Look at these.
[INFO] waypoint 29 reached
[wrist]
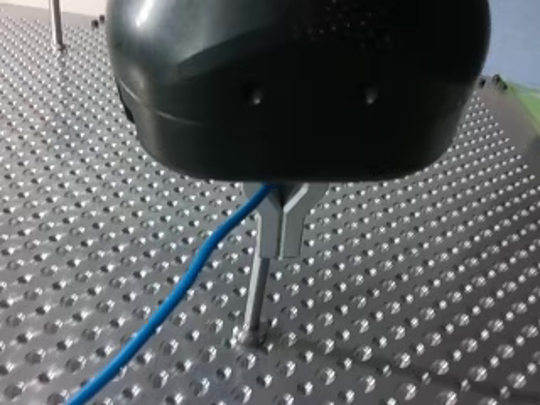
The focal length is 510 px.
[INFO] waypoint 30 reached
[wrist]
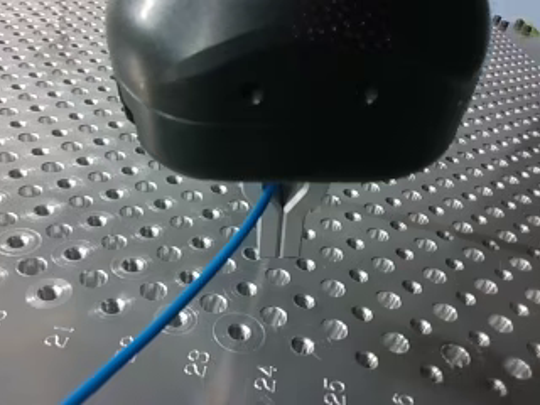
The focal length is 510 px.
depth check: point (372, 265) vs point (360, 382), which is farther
point (372, 265)
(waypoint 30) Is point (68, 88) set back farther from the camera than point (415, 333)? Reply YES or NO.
YES.
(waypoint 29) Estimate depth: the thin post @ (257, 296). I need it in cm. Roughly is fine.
25
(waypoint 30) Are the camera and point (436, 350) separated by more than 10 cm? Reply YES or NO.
YES.
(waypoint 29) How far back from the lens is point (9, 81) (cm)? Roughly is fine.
51
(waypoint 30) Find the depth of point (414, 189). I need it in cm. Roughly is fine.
26
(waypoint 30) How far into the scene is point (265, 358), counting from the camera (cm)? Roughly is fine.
15
